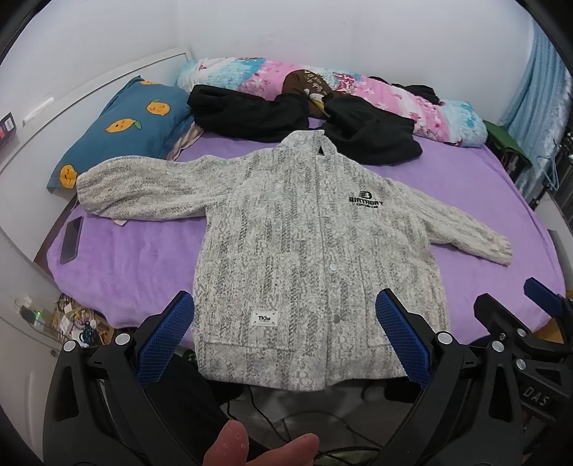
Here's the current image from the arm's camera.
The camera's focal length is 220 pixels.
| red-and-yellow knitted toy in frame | false |
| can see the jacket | true |
